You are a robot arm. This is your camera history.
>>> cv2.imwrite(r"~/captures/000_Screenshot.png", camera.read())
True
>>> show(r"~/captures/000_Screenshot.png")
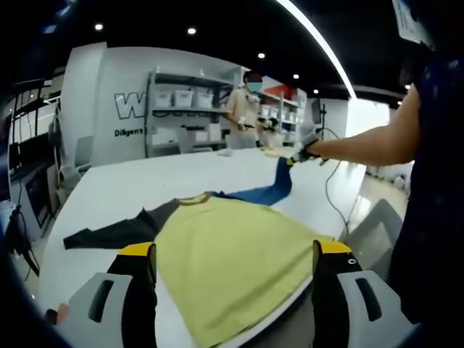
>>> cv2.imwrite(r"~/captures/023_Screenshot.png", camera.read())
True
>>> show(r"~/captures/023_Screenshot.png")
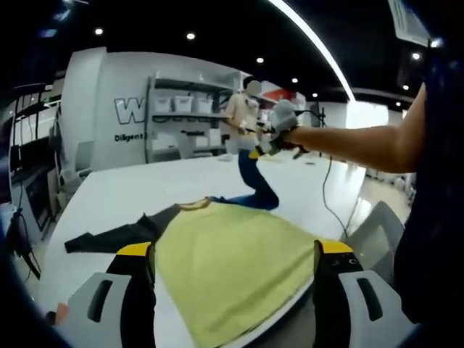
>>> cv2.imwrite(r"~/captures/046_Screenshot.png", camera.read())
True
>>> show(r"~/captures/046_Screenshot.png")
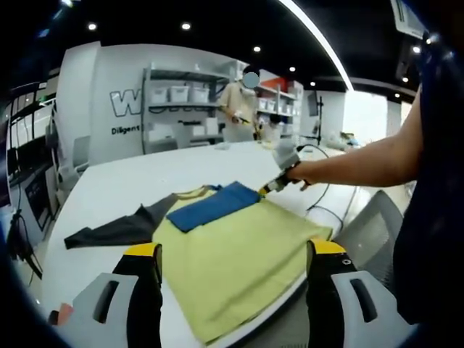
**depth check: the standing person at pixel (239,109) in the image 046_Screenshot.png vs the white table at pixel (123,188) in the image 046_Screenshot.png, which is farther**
I'd go with the standing person.

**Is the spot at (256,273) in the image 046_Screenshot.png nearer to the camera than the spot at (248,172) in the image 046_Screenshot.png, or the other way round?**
The spot at (256,273) in the image 046_Screenshot.png, I think.

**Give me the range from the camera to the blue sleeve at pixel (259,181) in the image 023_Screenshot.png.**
Approximately 49.0 cm.

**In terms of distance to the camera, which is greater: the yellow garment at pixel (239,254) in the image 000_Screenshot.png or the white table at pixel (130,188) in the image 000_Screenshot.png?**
the white table

